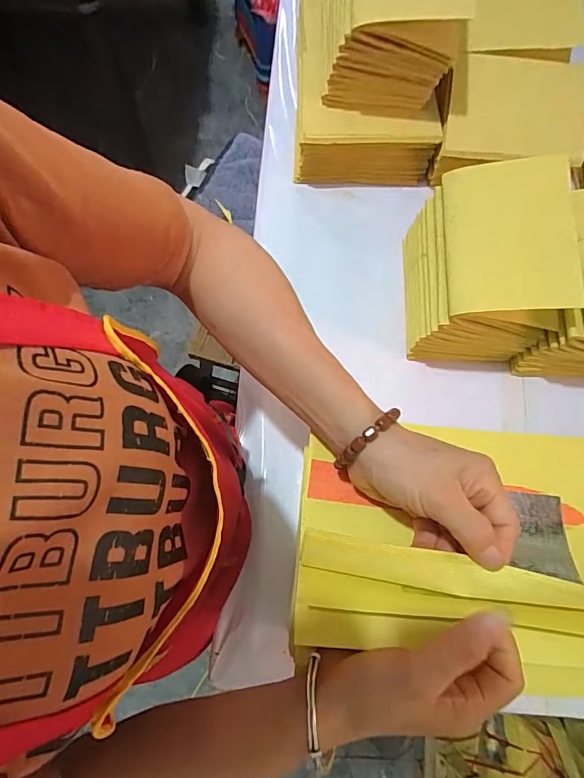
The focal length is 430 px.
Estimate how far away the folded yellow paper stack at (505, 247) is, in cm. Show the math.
Endpoints: (496, 162), (496, 363)
Real size ≈ 21.2 cm
Size in the image = 363 - 162 = 201 px
Distance from the camera = focal length × real size / size in the image = 430 × 21.2 / 201 = 45.4 cm
